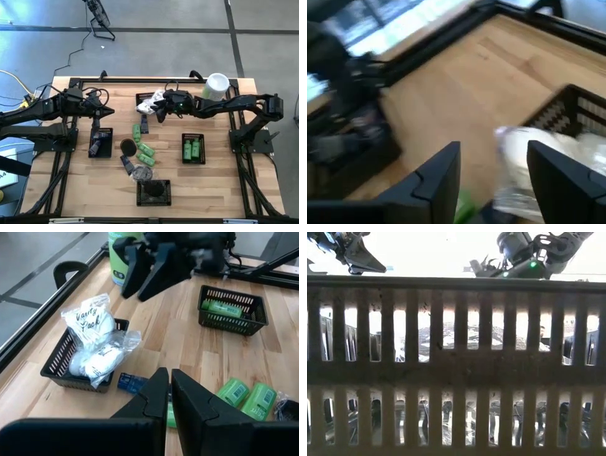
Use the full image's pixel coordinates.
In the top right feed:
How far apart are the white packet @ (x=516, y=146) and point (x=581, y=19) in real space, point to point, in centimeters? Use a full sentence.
The distance from the white packet @ (x=516, y=146) to point (x=581, y=19) is 188.4 cm.
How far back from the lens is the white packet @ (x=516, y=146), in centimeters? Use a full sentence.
The white packet @ (x=516, y=146) sits 20.4 cm from the camera.
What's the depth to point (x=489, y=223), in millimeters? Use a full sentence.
In this image, the depth of point (x=489, y=223) is roughly 226 mm.
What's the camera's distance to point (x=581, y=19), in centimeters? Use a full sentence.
The z-distance from the camera to point (x=581, y=19) is 169.5 cm.
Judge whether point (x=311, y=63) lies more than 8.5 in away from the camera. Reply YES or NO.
YES
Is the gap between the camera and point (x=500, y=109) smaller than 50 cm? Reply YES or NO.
YES
